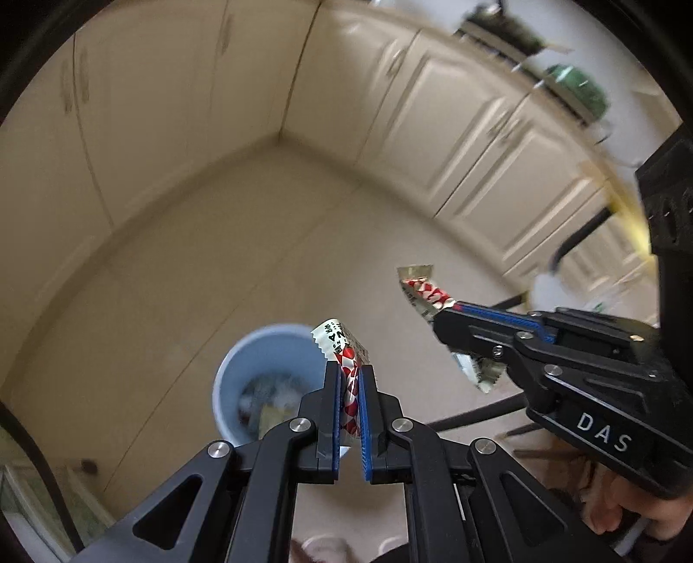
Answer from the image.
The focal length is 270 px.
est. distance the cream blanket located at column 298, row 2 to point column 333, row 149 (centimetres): no cream blanket visible
closer: the pale blue round bin or point column 468, row 263: pale blue round bin
can see the beige tiled floor: true
